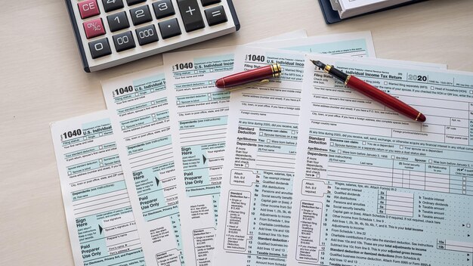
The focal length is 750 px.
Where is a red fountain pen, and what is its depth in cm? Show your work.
Location: (372, 91)
Edge pixels: (312, 60), (424, 120)
Size in pixels = sqrt((424 - 312)^2 + (120 - 60)^2) = 127 px
Physical size ≈ 12.5 cm
Distance = focal length * physical size / size in pixels = 750 * 12.5 / 127 = 73.8 cm
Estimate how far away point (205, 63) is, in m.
0.754
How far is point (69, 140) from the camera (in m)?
0.744
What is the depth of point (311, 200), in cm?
72.9
